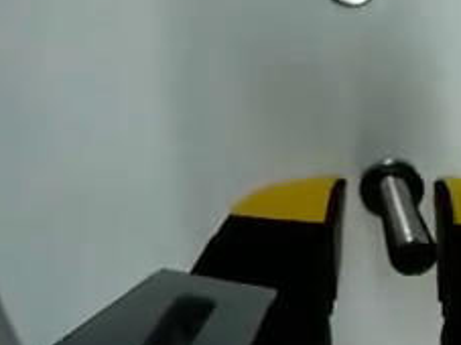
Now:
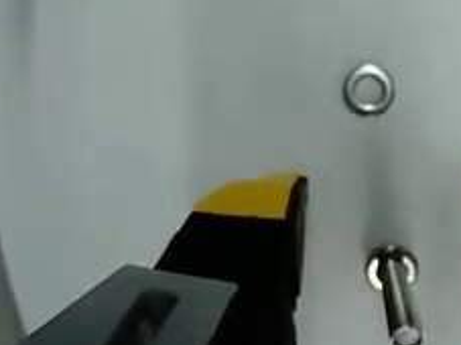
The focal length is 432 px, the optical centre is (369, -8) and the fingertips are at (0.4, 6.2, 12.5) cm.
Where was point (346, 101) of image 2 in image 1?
out of view
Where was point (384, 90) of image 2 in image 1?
out of view
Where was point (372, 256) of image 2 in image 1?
[367, 175]
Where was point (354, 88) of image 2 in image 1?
out of view
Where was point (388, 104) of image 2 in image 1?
out of view
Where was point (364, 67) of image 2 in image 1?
out of view
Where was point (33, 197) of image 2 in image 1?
[2, 155]
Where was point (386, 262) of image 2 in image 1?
[384, 180]
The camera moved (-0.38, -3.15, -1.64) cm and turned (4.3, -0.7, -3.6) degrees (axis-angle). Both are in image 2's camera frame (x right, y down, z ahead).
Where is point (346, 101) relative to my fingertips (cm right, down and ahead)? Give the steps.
In image 1: out of view, so can't triangulate
Depth by eye ≈ 16.0 cm
Right of the camera = (x - centre x) · depth / focal length = (346 - 369) · 16.0 / 432 = -0.9 cm
Down from the camera = (y - centre y) · depth / focal length = (101 - (-8)) · 16.0 / 432 = 4.0 cm
Offset = (right, down, depth) - fingertips = (-0.9, 4.0, 16.0) - (0.4, 6.2, 12.5) = (-1.3, -2.2, 3.5) cm
Between the fingers? no
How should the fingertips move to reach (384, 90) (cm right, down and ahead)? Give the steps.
In image 1: out of view, so can't triangulate
Depth by eye ≈ 16.2 cm
Right of the camera = (x - centre x) · depth / focal length = (384 - 369) · 16.2 / 432 = 0.6 cm
Down from the camera = (y - centre y) · depth / focal length = (90 - (-8)) · 16.2 / 432 = 3.7 cm
Offset = (right, down, depth) - fingertips = (0.6, 3.7, 16.2) - (0.4, 6.2, 12.5) = (0.2, -2.5, 3.7) cm
Between the fingers? no
